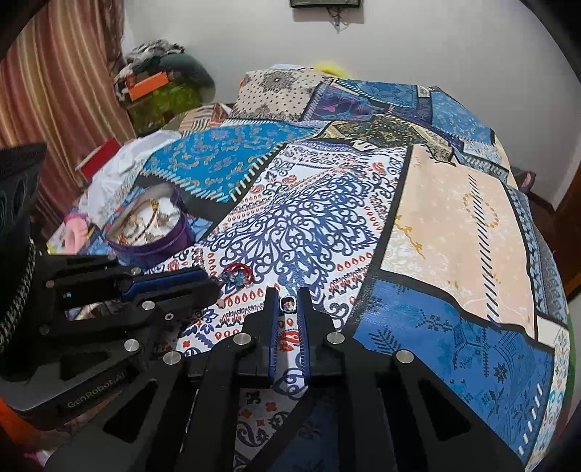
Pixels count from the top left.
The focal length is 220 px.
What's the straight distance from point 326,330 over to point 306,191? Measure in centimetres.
12.1 cm
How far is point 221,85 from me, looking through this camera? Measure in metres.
1.362 m
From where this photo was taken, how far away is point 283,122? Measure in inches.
16.0 in
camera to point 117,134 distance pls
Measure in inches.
49.2 in
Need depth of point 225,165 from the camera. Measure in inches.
11.2 in
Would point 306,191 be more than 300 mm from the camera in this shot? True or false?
False
